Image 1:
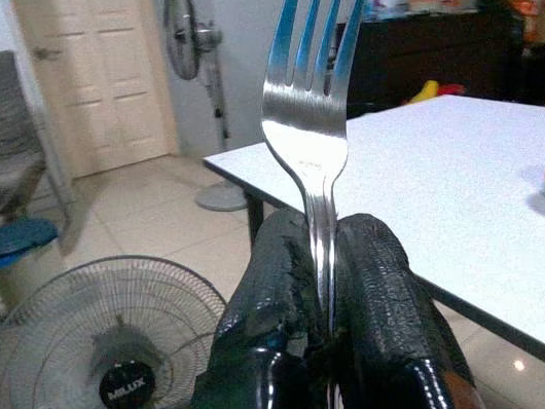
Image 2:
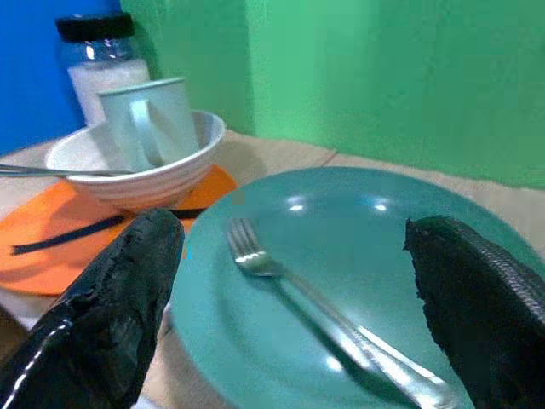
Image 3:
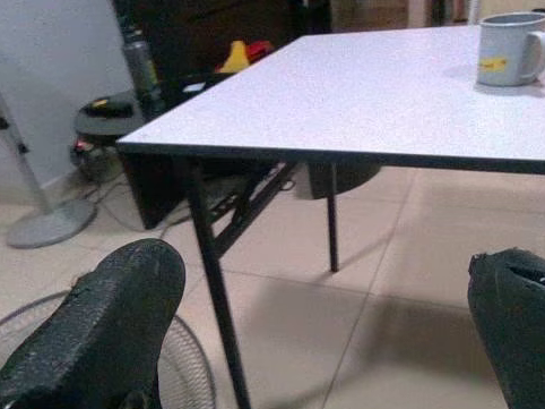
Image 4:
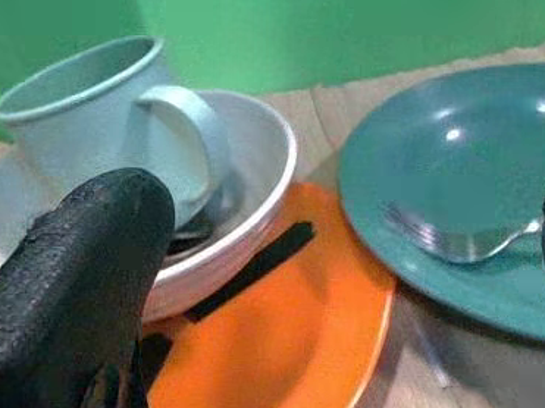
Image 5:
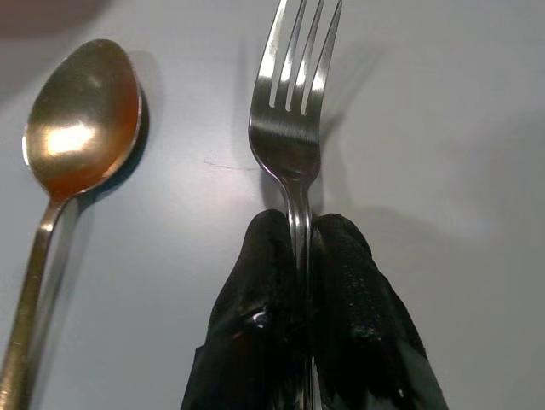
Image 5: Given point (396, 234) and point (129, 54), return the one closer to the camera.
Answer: point (396, 234)
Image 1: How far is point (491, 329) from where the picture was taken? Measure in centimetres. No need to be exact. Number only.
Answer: 33
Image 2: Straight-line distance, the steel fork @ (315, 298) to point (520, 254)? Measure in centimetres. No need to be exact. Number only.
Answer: 13
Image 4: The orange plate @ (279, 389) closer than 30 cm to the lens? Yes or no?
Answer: yes
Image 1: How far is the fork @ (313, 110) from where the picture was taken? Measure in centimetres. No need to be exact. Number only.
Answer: 11
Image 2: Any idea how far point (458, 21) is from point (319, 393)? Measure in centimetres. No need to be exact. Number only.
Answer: 32
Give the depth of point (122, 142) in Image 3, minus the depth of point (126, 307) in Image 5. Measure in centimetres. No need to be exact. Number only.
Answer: 55
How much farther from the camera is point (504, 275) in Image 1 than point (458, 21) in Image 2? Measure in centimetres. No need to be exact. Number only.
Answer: 7
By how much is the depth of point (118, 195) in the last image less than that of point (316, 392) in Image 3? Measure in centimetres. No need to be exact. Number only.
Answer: 89
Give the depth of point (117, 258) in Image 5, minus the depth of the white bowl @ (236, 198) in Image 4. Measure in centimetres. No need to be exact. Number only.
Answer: -19
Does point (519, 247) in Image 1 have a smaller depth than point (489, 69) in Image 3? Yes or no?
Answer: yes
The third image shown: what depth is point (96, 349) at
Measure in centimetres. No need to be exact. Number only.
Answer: 7
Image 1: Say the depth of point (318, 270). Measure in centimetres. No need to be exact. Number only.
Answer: 8
